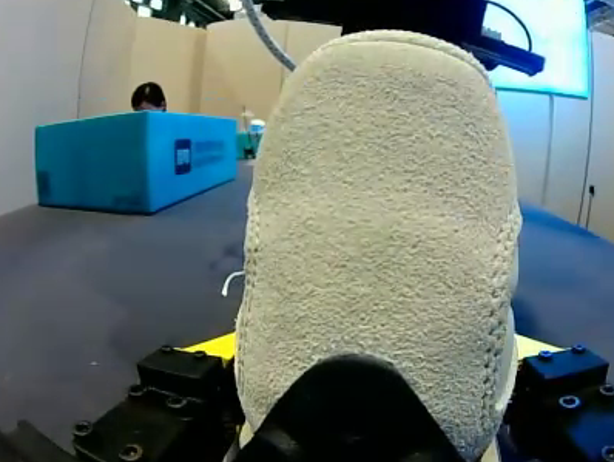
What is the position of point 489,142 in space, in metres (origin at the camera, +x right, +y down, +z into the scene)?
(0.044, -0.021, 0.068)

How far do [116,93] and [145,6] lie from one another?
12.251 feet

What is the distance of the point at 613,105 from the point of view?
1.456 meters

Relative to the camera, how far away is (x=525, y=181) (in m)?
1.856

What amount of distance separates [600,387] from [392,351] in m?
0.065

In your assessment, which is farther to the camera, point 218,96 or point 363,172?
point 218,96

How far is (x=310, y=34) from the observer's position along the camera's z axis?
2.181 meters

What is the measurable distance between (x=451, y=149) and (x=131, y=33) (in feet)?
8.943

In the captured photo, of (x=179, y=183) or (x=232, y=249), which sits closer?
(x=232, y=249)

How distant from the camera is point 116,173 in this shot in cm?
41.6

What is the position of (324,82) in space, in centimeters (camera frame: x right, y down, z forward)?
(0.3, -3.7, 7.6)

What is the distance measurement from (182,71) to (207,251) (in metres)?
2.726

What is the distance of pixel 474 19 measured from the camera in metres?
0.103

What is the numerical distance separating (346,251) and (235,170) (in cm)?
71.8

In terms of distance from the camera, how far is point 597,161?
162.0cm

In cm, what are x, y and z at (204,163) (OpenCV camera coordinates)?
(-19.6, -12.2, 58.3)

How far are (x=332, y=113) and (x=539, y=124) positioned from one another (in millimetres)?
2312

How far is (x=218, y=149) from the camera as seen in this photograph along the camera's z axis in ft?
2.114

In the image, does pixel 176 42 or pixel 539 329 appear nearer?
pixel 539 329

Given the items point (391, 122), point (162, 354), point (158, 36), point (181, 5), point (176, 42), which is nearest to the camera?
point (391, 122)

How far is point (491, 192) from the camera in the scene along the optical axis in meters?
0.068

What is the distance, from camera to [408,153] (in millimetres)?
70

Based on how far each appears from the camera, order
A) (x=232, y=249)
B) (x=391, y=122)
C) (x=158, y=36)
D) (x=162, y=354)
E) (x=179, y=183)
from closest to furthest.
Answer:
(x=391, y=122) → (x=162, y=354) → (x=232, y=249) → (x=179, y=183) → (x=158, y=36)
